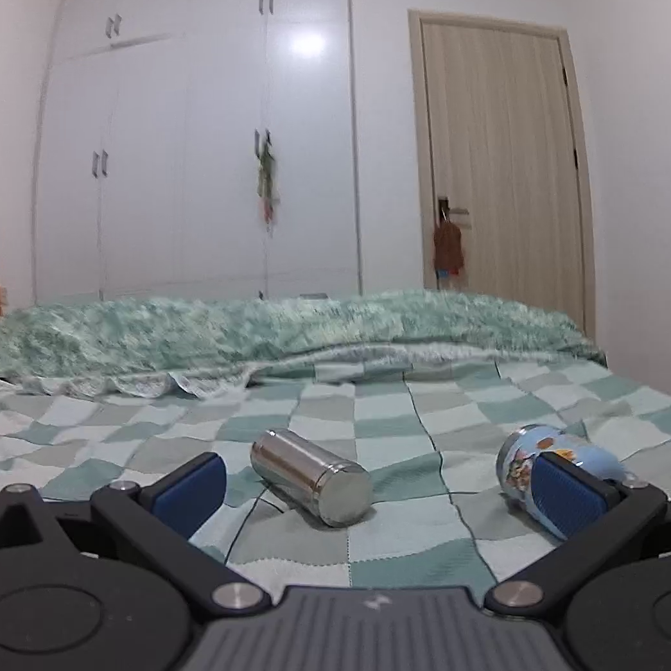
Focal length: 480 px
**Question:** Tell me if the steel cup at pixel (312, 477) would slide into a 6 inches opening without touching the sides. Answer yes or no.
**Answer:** Yes

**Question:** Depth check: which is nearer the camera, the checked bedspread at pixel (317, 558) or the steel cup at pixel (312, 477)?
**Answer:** checked bedspread

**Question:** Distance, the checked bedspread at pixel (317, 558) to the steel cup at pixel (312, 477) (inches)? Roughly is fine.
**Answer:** 4

